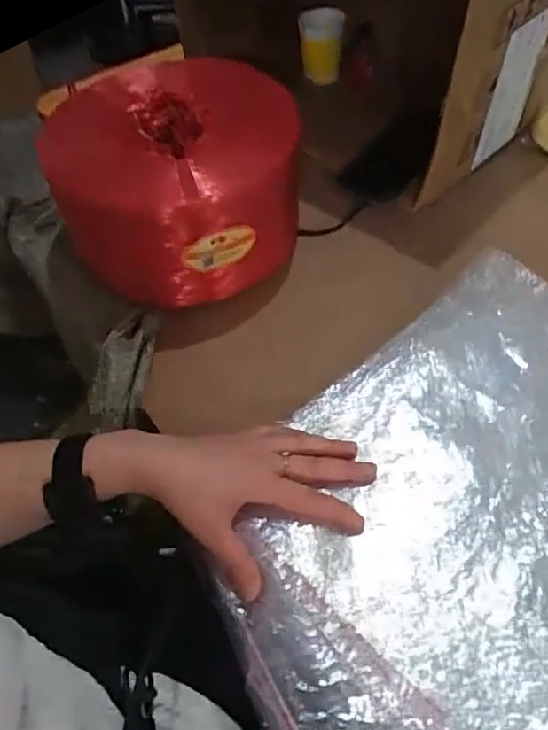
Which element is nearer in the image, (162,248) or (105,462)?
(105,462)

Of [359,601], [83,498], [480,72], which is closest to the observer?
[359,601]

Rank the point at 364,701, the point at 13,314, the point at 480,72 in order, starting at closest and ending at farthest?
1. the point at 364,701
2. the point at 480,72
3. the point at 13,314

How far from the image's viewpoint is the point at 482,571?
0.42 m

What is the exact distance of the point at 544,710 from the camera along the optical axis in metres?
0.36

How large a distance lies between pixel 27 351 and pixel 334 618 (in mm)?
629

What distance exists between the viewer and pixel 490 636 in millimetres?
391

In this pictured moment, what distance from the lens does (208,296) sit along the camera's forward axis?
23.13 inches

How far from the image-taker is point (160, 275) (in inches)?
22.28

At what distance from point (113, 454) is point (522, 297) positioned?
16.40 inches

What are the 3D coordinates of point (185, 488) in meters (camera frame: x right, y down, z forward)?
(-0.066, 0.092, 0.434)

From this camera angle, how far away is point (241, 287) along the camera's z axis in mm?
590

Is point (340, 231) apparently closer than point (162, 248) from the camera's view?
No

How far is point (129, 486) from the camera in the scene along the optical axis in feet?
1.42

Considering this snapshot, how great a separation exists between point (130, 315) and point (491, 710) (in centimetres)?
45.3

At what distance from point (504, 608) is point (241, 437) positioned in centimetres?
22.9

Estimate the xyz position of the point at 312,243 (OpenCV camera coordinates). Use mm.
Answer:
(44, -140, 672)

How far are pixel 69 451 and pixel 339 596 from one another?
232 mm

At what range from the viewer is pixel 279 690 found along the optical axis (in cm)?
38.5

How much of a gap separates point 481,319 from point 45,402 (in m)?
0.62

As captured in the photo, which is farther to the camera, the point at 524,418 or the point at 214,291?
the point at 214,291

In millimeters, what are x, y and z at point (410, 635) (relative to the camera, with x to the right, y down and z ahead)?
(93, 185, 398)

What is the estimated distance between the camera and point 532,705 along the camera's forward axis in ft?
1.19
